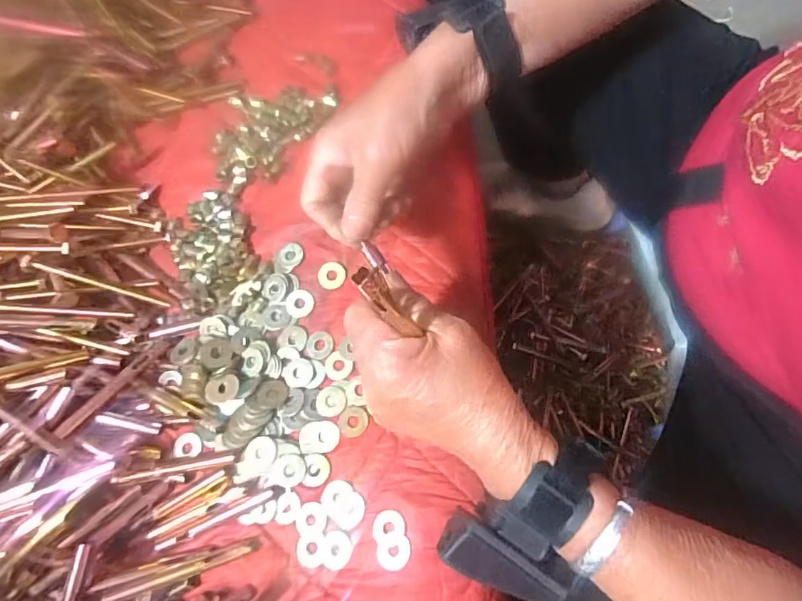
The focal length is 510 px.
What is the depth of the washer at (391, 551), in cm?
33.9
